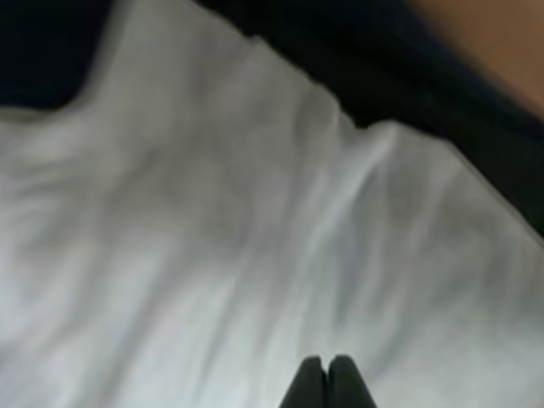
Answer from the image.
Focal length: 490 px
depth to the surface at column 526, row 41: 29.0cm.
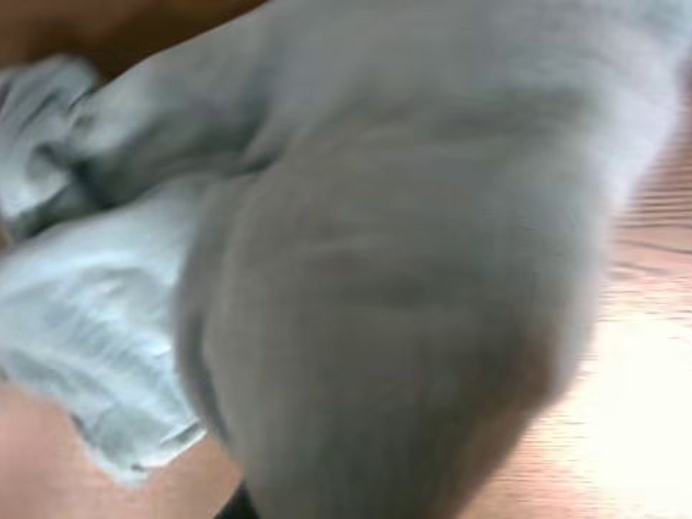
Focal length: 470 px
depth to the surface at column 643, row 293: 20.8cm.
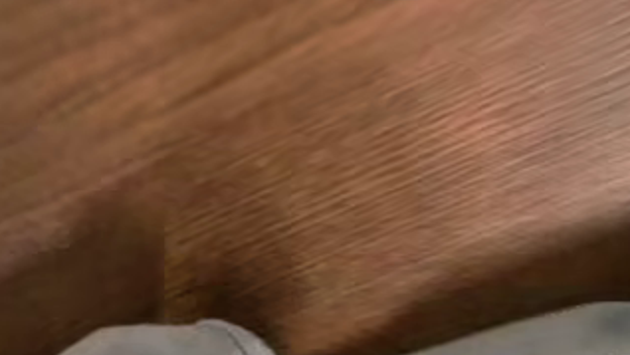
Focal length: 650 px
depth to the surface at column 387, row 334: 12.6cm.
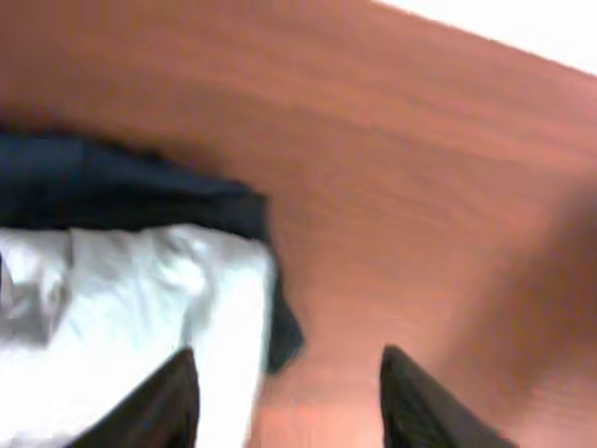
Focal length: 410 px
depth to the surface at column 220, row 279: 26.2cm.
